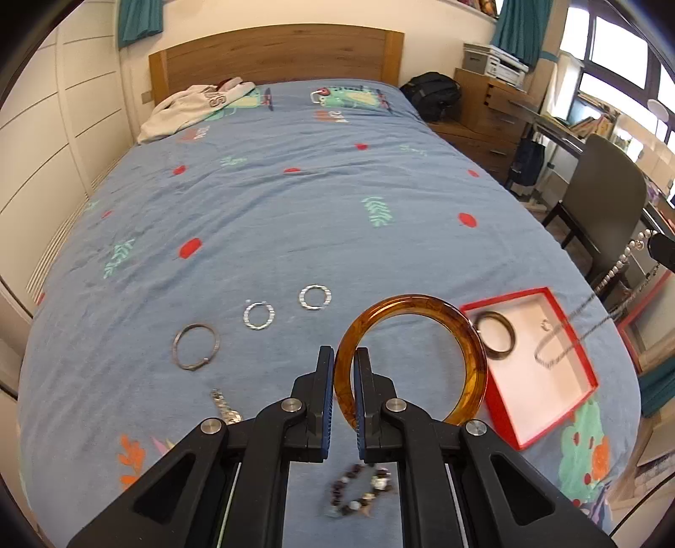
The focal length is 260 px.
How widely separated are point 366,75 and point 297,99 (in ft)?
2.041

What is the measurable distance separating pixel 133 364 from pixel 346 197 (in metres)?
0.483

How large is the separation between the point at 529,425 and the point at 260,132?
1014 mm

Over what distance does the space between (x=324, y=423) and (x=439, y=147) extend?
3.208 ft

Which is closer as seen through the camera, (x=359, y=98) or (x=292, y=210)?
(x=292, y=210)

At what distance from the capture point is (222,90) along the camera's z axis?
2.899 ft

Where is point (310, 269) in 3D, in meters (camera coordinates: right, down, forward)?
(-0.047, -0.025, 0.376)

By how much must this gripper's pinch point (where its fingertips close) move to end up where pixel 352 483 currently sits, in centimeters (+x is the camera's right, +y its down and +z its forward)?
(1.0, 17.1, 8.5)

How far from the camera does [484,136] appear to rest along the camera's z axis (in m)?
1.336

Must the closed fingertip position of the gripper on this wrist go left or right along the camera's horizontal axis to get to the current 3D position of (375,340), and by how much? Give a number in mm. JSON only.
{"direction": "right", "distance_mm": 40}

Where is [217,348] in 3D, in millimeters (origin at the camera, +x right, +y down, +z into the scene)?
(-157, 77, 293)

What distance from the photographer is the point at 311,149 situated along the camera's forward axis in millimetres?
659

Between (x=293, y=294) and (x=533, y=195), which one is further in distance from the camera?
(x=533, y=195)

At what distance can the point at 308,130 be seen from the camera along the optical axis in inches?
29.76

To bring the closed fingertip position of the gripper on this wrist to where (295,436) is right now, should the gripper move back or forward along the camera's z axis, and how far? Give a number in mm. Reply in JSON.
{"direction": "back", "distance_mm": 62}

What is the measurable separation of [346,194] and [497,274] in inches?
13.23

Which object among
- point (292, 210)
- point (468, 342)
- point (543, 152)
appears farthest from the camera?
point (543, 152)

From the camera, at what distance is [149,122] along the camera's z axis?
0.812m

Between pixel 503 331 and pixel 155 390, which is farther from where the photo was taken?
pixel 503 331

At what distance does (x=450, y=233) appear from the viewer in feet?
1.527

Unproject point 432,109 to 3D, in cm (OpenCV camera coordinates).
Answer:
(54.0, -107.1, 122.7)

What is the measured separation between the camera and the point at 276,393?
0.880 feet

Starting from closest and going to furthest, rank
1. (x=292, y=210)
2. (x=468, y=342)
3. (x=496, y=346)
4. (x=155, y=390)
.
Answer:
(x=468, y=342) < (x=155, y=390) < (x=496, y=346) < (x=292, y=210)

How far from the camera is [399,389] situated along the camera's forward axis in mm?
275

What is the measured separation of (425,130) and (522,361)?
1.035 metres

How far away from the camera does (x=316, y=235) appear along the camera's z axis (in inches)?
16.72

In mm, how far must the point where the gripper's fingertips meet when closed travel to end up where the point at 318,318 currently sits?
199
